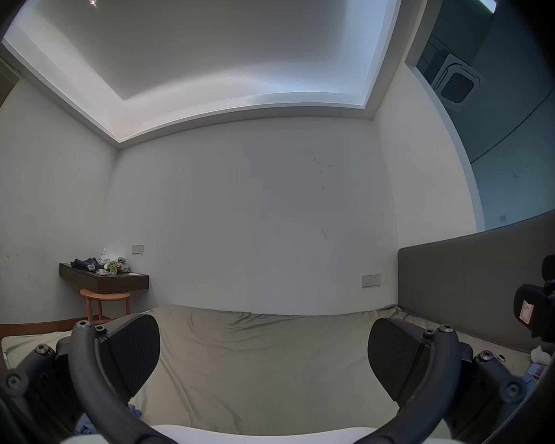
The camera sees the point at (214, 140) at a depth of 68 inches.
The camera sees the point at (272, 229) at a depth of 59 inches.
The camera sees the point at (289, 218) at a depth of 59 inches.
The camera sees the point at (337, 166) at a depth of 62 inches.
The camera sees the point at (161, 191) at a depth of 65 inches.
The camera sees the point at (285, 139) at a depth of 66 inches.
